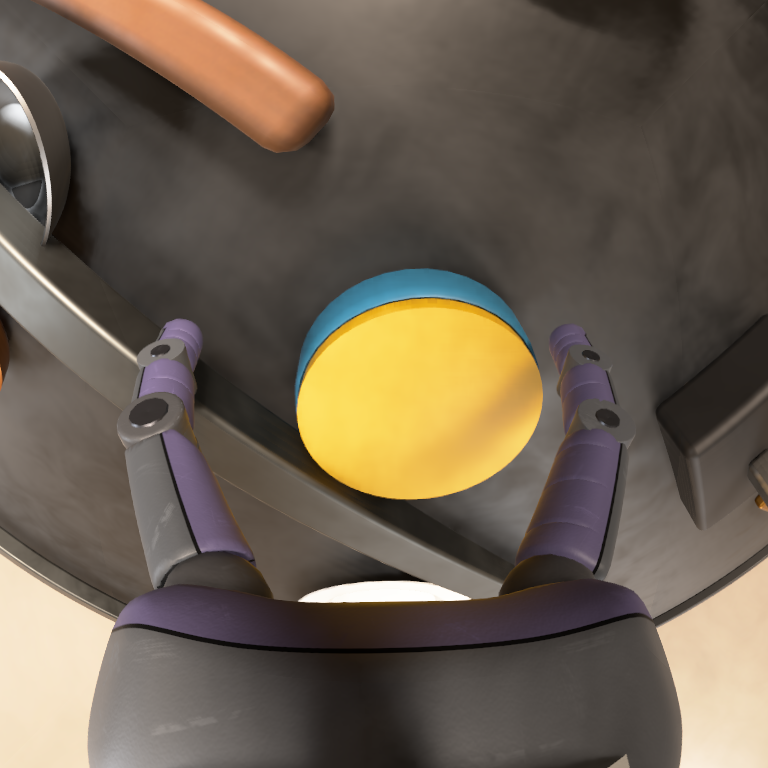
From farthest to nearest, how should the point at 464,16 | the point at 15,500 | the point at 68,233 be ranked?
the point at 15,500, the point at 68,233, the point at 464,16

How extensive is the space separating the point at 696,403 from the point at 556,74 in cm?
19.8

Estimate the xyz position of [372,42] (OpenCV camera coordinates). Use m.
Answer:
(-0.004, -0.124, 0.099)

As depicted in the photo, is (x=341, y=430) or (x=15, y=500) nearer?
(x=341, y=430)

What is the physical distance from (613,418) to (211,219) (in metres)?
0.160

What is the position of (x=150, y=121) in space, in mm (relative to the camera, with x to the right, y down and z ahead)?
(-95, -107, 108)

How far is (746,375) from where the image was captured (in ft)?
0.515

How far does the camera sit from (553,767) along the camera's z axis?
0.065 feet

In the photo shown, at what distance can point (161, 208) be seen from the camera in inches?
5.15

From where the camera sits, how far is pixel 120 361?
0.126 m

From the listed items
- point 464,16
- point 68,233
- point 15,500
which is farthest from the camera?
point 15,500

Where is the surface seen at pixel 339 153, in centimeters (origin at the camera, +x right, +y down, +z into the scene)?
(-1.7, -8.7, 12.5)

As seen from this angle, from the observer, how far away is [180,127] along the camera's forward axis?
0.112 m

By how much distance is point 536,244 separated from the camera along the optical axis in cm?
14.8

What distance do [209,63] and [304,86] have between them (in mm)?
32

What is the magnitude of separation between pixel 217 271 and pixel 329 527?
0.138 meters

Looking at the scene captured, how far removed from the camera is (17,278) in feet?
0.326

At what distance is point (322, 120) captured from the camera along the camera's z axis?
10.1 centimetres

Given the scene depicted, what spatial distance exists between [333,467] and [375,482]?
0.022 meters

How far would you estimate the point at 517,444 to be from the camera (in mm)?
169

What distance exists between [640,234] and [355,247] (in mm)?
134

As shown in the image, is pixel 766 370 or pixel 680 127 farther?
pixel 766 370

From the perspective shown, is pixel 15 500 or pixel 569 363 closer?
pixel 569 363
